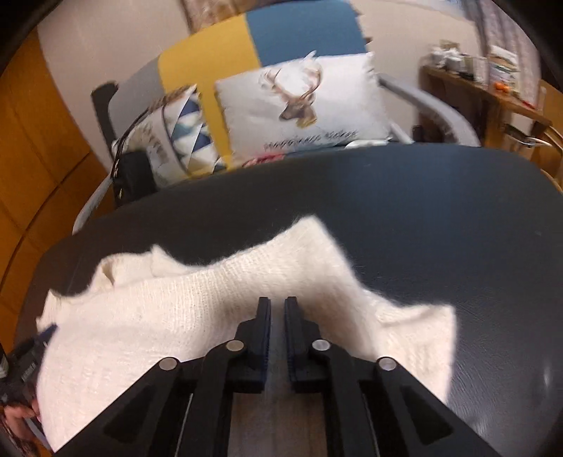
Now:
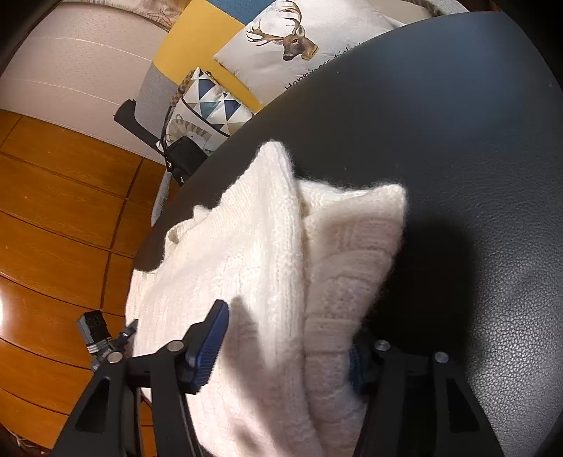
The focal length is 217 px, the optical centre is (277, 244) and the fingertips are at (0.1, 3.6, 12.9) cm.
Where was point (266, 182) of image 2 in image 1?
[320, 272]
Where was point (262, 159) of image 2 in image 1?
[305, 238]
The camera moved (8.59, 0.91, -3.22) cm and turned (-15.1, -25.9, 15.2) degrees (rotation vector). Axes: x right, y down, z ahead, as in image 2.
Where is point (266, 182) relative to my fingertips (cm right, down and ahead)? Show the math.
Same point in image 1: (320, 272)
Lens distortion: small
Corrected for the turn = (320, 272) rotated by (15.1, 25.9, -15.2) degrees = (441, 183)
Shift in x = 441 - 266 = 175 px
Pixels from centre = 441 - 277 = 164 px
Depth = (focal length * move right - pixels from centre * move ahead) / shift = (217 * 8.59 - 164 * (-3.22)) / 175 = (1864.03 - (-528.08)) / 175 = 2392.11 / 175 = 13.7 cm
Right of the camera ≈ -0.7 cm
Down from the camera ≈ -4.1 cm
From the fingertips = (right, down, depth) - fingertips = (-0.7, -4.1, 13.7) - (0.1, 3.6, 12.9) = (-0.8, -7.7, 0.8) cm
Would closing now pinch that exact spot? no
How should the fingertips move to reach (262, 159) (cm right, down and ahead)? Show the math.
Same point in image 1: (305, 238)
Lens distortion: small
Corrected for the turn = (305, 238) rotated by (15.1, 25.9, -15.2) degrees = (411, 147)
Shift in x = 411 - 262 = 149 px
Pixels from centre = 411 - 277 = 134 px
Depth = (focal length * move right - pixels from centre * move ahead) / shift = (217 * 8.59 - 134 * (-3.22)) / 149 = (1864.03 - (-431.48)) / 149 = 2295.51 / 149 = 15.4 cm
Right of the camera ≈ -1.1 cm
Down from the camera ≈ -6.5 cm
From the fingertips = (right, down, depth) - fingertips = (-1.1, -6.5, 15.4) - (0.1, 3.6, 12.9) = (-1.2, -10.1, 2.5) cm
Would closing now pinch that exact spot? no
